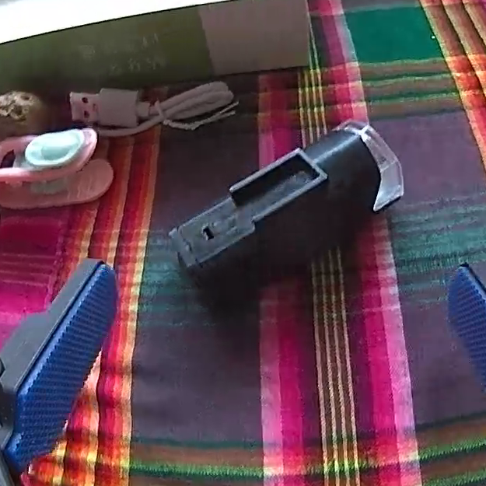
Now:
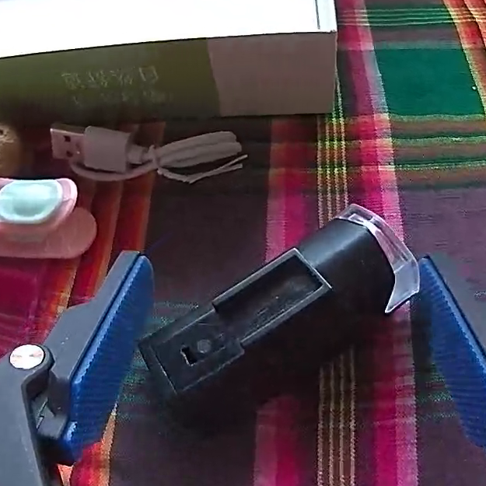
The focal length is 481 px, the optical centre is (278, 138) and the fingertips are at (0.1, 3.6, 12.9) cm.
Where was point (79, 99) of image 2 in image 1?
[90, 70]
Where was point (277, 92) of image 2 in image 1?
[261, 49]
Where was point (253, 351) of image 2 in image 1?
[263, 227]
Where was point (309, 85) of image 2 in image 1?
[290, 40]
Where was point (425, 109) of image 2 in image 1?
[391, 56]
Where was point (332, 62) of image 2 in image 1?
[307, 25]
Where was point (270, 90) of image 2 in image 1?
[256, 48]
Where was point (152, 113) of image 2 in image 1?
[154, 80]
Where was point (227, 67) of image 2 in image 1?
[217, 30]
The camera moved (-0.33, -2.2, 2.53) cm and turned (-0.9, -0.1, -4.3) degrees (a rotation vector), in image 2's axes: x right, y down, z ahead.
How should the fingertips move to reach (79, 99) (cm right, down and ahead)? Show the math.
In image 1: (90, 70)
Lens distortion: too large to triangulate
Depth by eye: about 15.2 cm
Right of the camera: about -6.7 cm
Down from the camera: about -1.3 cm
Offset = (right, down, depth) - fingertips = (-6.7, -1.3, 15.2) - (0.1, 3.6, 12.9) = (-6.8, -4.9, 2.3) cm
Between the fingers? no
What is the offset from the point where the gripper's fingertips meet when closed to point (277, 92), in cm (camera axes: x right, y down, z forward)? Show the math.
In image 1: (261, 49)
Lens distortion: small
Corrected for the turn = (261, 49) rotated by (0.9, 0.1, 4.3) degrees = (269, 40)
Disparity in y = 40 - 92 = -52 px
Pixels from centre = 40 - 138 = -98 px
Depth = (focal length * move down - pixels from centre * move ahead) / disparity = (481 * (-2.2) - (-98) * 2.53) / (-52) = (-1058.2 - (-247.94)) / (-52) = -810.26 / (-52) = 15.6 cm
Right of the camera = (x - centre x) * depth / focal length = (277 - 278) * 15.6 / 481 = 0.0 cm
Down from the camera = (y - centre y) * depth / focal length = (92 - 138) * 15.6 / 481 = -1.5 cm
Offset = (right, down, depth) - fingertips = (0.0, -1.5, 15.6) - (0.1, 3.6, 12.9) = (-0.1, -5.1, 2.7) cm
Between the fingers? no
